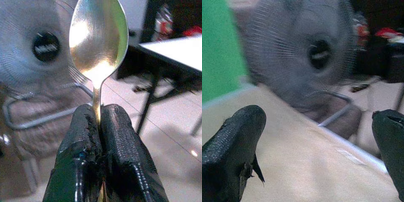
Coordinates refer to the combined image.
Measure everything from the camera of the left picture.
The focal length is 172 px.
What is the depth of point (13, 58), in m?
0.541
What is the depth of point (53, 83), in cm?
67.2
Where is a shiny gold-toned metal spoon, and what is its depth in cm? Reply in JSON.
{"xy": [97, 38], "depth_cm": 11.4}
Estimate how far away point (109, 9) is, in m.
0.110
